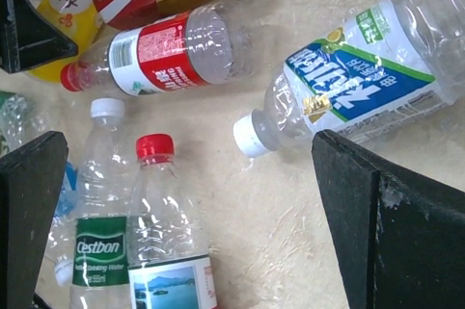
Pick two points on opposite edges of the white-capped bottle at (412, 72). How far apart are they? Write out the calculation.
Real span: about 6.5 cm
Endpoints: (374, 6), (434, 111)
Span in the image = sqrt((434 - 374)^2 + (111 - 6)^2) = 121 px
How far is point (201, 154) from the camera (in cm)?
36.6
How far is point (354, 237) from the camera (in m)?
0.113
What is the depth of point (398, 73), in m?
0.213
